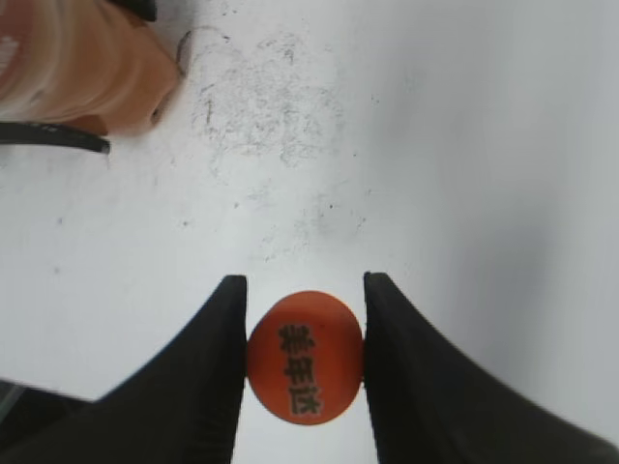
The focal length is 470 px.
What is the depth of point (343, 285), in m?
0.240
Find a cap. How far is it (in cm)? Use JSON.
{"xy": [305, 356], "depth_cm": 10.5}
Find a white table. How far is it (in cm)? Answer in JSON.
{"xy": [464, 146], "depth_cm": 22.7}
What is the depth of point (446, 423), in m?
0.062
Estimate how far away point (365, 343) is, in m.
0.111
